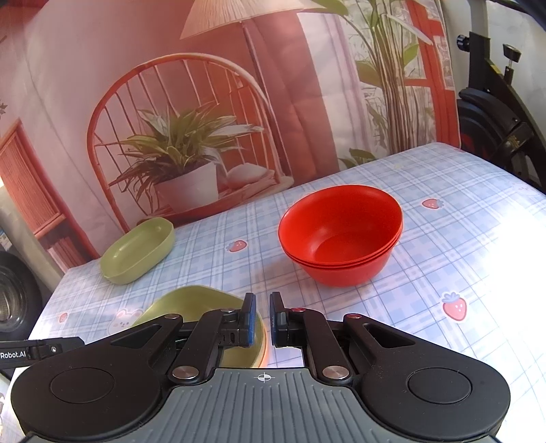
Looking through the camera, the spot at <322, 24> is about 361 millimeters away.
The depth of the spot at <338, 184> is 401 millimeters.
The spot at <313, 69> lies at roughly 422 millimeters from the camera.
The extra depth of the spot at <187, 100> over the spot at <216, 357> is 360 millimeters.
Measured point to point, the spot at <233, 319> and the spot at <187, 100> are 465 millimeters apart.
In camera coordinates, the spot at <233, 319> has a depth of 99 millimeters.
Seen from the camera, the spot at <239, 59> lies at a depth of 397 millimeters.
